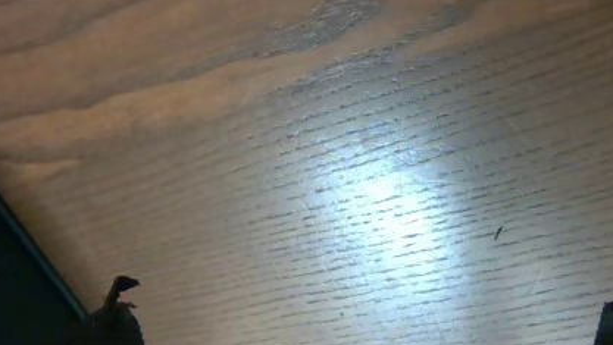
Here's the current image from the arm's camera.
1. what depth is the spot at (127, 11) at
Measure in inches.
6.8 inches
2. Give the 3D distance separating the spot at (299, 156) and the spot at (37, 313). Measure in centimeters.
15.1 centimeters
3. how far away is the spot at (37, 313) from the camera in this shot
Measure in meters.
0.236 meters
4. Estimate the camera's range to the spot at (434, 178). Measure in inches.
6.7 inches
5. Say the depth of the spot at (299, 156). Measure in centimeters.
18.1 centimeters
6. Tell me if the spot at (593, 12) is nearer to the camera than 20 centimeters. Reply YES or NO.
YES
